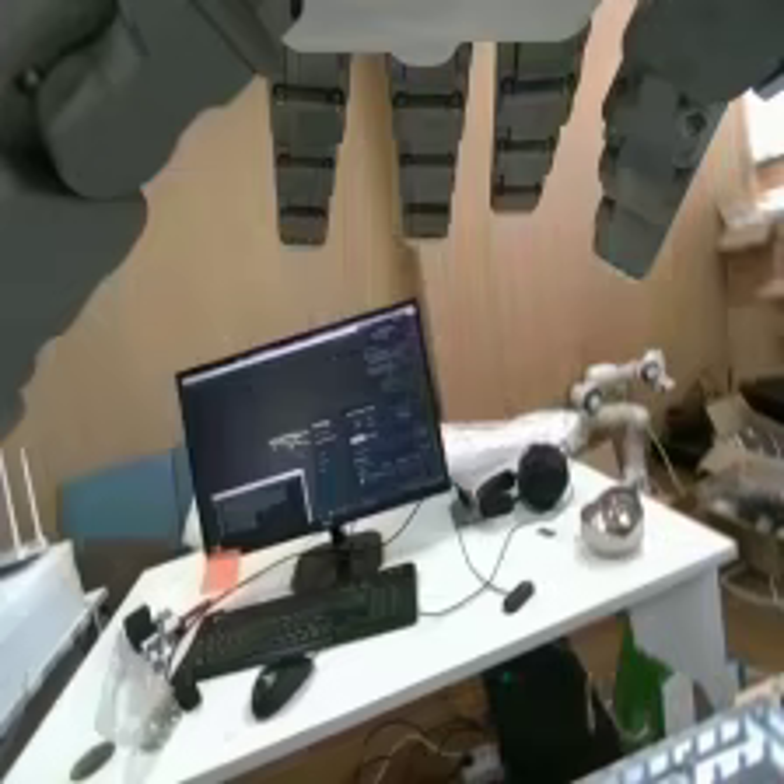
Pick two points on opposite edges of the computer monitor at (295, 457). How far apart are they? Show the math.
True size ≈ 53.4 cm
Opposite edges: (195, 478), (439, 429)
Size in pixels = √((439 − 195)² + (478 − 429)²) = 249 px
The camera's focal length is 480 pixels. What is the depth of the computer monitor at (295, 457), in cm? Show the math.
Distance from the camera = focal length × true size ÷ size in pixels = 480 × 53.4 ÷ 249 = 102.9 cm
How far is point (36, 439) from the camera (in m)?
2.55
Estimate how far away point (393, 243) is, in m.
2.78
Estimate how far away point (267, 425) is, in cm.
104.0
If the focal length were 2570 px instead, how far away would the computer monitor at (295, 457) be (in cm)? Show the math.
Distance from the camera = focal length × true size ÷ size in pixels = 2570 × 53.4 ÷ 249 = 551.2 cm
